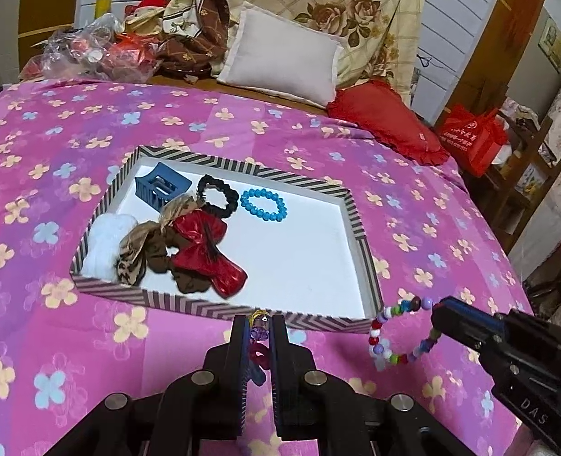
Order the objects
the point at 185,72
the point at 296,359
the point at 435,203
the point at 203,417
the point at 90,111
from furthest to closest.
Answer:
the point at 185,72 > the point at 435,203 > the point at 90,111 > the point at 296,359 > the point at 203,417

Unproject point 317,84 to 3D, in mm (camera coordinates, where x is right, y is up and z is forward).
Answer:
(135, 500, 880)

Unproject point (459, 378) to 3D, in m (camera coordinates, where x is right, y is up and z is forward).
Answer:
(0.259, -0.203, 0.295)

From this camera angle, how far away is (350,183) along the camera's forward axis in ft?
1.737

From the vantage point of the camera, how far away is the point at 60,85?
0.513 meters

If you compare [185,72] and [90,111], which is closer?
[90,111]

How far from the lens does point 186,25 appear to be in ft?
2.398

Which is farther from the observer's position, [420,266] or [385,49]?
[385,49]

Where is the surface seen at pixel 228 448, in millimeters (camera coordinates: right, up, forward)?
(-41, -185, 180)

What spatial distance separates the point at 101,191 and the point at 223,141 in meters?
0.227

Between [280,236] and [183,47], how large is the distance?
0.761 m

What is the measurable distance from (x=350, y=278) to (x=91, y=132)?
1.658 ft

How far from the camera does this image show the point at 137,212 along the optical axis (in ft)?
1.052

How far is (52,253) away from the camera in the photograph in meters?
0.243

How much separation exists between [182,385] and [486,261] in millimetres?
698

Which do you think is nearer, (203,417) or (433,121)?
(203,417)

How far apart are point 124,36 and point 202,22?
26.5 centimetres

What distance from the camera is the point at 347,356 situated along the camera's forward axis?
0.278 meters

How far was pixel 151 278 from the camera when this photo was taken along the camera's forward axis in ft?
0.875

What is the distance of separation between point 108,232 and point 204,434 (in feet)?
0.786

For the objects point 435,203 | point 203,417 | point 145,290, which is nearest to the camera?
point 203,417

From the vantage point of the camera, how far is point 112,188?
29.3 centimetres

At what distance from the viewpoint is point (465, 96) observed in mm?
1120
